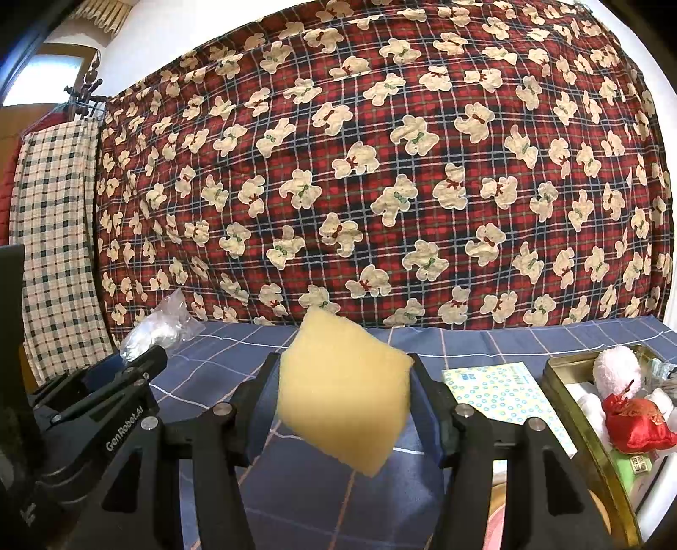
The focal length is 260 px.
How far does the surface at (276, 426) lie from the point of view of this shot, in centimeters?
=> 23.1 cm
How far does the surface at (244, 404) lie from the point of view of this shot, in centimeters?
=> 7.7 cm
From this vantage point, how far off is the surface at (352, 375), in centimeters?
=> 10.5 cm
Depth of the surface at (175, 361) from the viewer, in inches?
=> 14.2 in
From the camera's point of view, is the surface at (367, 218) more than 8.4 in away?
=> yes
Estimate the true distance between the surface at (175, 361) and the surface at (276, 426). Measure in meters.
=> 0.251 m
